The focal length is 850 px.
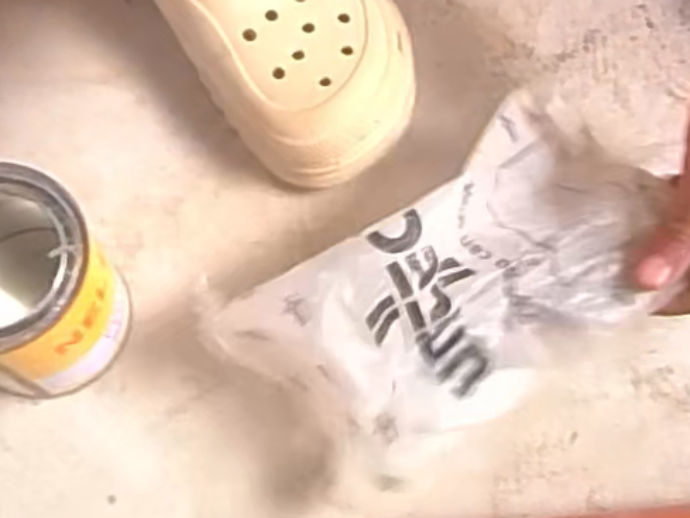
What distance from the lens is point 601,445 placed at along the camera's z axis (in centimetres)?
43.5

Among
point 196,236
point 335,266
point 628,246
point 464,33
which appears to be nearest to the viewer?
point 335,266

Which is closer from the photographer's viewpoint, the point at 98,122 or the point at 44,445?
the point at 44,445

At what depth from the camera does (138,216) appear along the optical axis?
1.521 ft

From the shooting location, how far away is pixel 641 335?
0.459 meters

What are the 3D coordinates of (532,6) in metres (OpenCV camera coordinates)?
(0.115, -0.155, 0.519)

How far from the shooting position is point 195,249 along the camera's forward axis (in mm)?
461

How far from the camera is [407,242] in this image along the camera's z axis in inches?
14.24

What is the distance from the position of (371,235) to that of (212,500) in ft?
0.524

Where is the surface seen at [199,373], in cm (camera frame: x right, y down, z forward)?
(-7.5, 5.9, 43.6)

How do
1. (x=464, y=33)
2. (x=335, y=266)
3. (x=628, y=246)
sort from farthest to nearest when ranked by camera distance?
(x=464, y=33) > (x=628, y=246) > (x=335, y=266)

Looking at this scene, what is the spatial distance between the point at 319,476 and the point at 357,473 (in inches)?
1.49

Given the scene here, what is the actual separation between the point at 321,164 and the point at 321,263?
93 mm

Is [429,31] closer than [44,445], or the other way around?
[44,445]

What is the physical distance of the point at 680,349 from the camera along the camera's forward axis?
1.477ft

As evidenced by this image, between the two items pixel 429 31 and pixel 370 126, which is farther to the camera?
pixel 429 31

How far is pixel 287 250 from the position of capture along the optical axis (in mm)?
462

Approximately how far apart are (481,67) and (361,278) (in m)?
0.205

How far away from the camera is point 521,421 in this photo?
0.437 metres

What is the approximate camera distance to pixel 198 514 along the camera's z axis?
0.416 meters

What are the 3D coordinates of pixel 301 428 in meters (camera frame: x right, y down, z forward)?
(-0.022, 0.085, 0.425)

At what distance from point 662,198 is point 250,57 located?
0.217 meters

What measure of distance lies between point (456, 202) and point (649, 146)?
178mm
